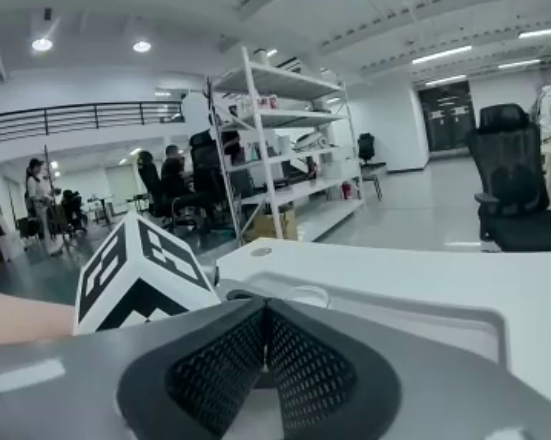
**Question:** I'm trying to tell which is farther from the camera, point column 128, row 37 or point column 122, row 68.
**Answer:** Point column 122, row 68 is the farther one.

**Question:** Find the distance between point column 389, row 226 and the camera.
**Answer:** 2.46 m or so.

**Question:** Estimate depth: point column 68, row 106.
**Answer:** Around 4.41 m.

